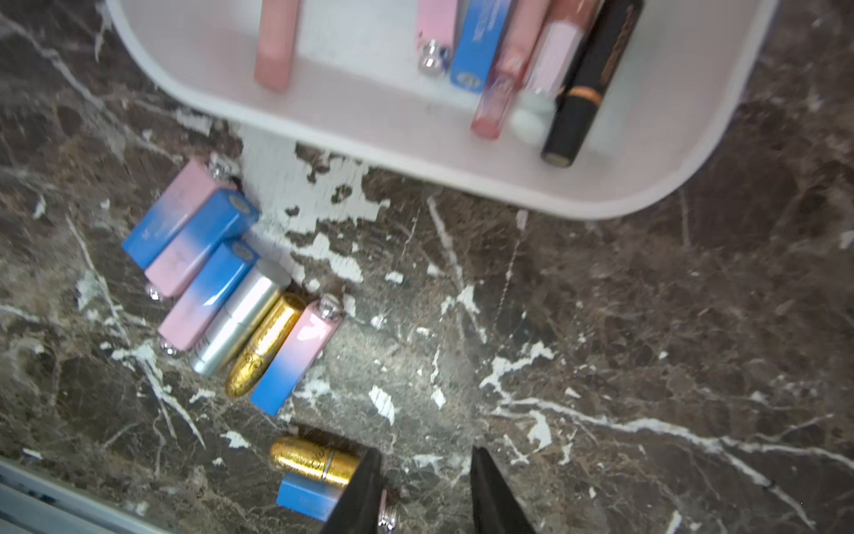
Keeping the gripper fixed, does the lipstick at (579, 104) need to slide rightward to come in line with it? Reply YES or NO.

NO

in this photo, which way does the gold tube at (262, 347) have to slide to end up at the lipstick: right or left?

right

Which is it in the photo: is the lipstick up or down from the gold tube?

up

